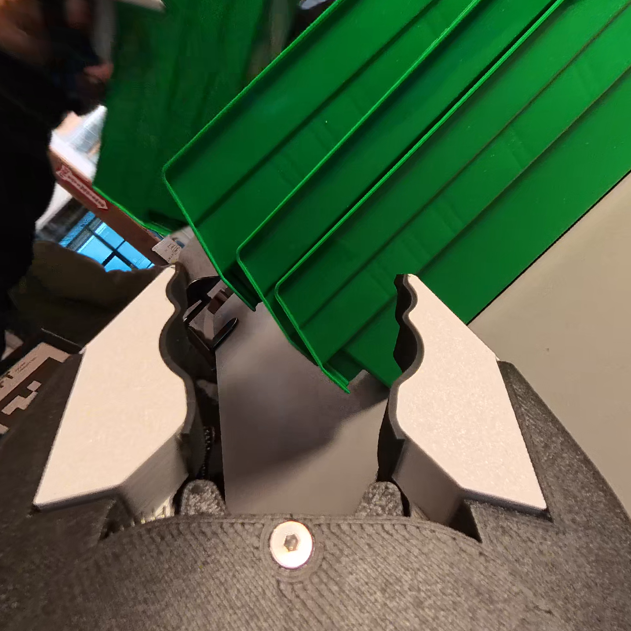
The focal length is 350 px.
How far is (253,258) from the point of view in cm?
16.4

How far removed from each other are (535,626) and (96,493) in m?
0.066

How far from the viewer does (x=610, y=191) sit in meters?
0.209

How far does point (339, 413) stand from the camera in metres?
0.246

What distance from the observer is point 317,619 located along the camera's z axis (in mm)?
46

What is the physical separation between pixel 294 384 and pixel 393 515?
0.263 meters

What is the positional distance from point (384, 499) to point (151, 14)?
12.88 inches

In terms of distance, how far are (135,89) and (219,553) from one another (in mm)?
319

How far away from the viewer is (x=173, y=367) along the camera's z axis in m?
0.087

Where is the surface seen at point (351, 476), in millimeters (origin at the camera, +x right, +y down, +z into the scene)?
(18, 88, 200)

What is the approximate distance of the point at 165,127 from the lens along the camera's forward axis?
0.267 meters

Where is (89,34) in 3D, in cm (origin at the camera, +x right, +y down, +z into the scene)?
(-17.7, -22.0, 25.5)

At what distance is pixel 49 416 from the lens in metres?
0.070

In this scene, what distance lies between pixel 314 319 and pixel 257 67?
7.88 inches

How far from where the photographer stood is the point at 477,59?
0.521 ft

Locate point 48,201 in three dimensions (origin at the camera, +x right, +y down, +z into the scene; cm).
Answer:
(-30.7, -13.2, 37.9)

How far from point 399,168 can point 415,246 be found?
0.040m

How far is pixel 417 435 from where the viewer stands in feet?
0.241
